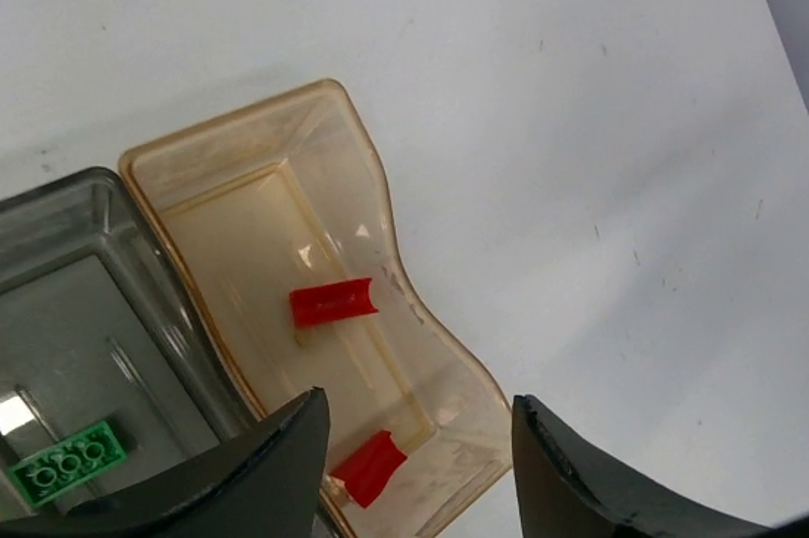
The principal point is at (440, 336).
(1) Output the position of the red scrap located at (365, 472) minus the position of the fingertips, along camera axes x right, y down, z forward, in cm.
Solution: (-2.7, 4.2, 10.0)
